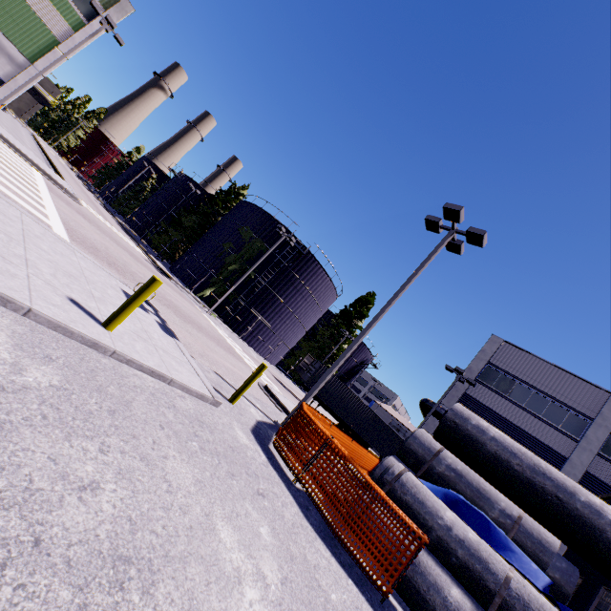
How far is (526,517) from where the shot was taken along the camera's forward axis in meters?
10.8

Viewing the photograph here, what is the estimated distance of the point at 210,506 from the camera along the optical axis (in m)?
3.61

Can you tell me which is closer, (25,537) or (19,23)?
(25,537)

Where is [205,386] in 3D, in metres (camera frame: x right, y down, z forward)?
(-2.28, 1.84, 6.97)

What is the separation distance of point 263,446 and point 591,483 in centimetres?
2366

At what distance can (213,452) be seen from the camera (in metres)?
4.84

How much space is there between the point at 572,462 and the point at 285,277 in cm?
2738

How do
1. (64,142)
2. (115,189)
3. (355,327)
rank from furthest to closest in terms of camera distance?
(64,142) > (115,189) > (355,327)

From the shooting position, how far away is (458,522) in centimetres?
664

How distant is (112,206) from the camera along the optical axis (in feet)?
189

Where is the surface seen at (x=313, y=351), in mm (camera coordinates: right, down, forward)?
(1163, 6636, 43781)

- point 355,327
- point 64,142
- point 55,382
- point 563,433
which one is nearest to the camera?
point 55,382

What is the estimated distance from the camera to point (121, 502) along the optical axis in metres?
2.65

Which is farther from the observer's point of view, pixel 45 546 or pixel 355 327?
pixel 355 327

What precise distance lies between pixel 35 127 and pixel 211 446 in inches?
4106

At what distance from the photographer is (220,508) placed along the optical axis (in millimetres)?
3723

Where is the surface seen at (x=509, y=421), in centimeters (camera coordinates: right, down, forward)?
(1499, 853, 2247)

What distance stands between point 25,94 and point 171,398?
9932 cm

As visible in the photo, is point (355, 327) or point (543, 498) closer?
point (543, 498)

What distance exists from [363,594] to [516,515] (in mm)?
9412

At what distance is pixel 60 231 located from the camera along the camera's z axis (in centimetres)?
987

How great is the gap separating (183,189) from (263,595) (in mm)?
53386

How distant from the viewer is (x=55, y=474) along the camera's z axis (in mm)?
2389
